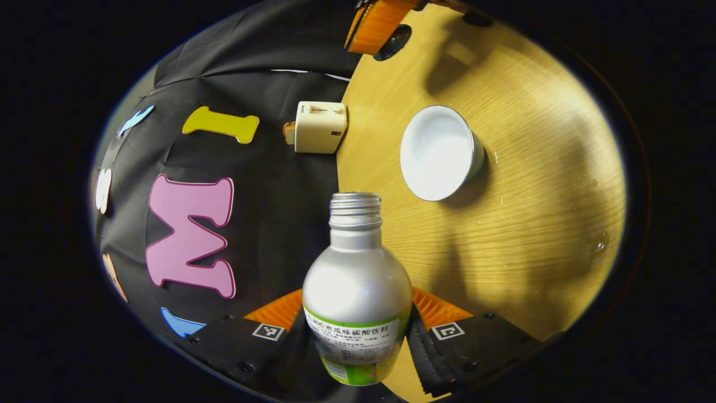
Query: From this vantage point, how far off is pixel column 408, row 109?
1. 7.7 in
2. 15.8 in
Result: 1
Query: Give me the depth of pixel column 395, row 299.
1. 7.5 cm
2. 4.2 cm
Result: 1
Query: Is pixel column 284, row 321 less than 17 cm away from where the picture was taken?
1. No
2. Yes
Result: 2
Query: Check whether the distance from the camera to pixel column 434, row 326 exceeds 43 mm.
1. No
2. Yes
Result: 2
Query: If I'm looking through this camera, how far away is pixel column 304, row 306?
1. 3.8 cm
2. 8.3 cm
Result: 2
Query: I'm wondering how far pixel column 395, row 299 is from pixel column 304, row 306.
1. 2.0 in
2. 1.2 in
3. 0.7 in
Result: 1
